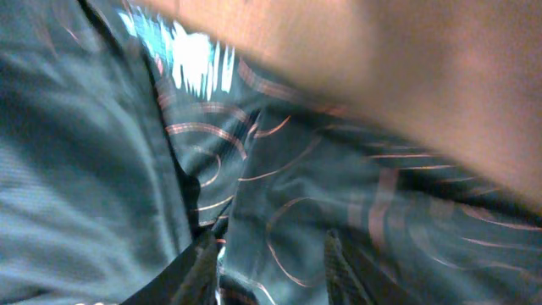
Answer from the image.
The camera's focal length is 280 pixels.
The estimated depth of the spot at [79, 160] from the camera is 15.4 cm.
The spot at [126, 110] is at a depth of 15.2 cm.
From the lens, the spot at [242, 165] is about 15.4 cm away.
